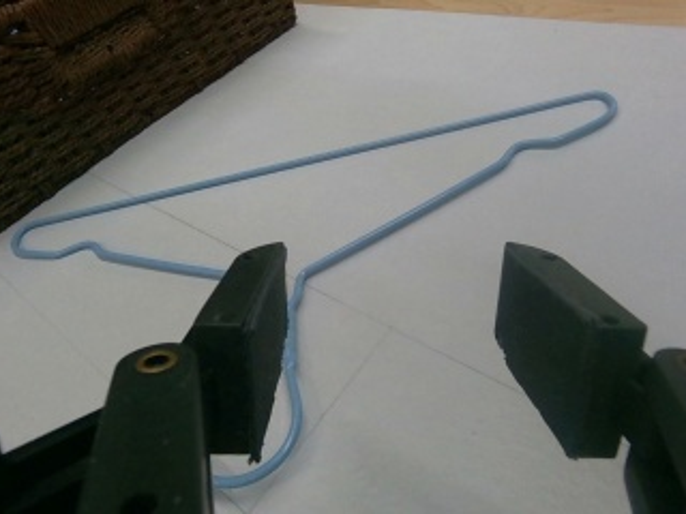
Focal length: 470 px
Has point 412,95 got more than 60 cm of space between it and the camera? no
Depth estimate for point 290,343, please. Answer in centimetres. 21.0 cm
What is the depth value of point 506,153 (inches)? 10.3 in
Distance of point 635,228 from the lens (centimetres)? 21.1 cm
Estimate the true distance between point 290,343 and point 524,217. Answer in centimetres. 13.0 cm
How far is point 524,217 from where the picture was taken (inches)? 9.1 in
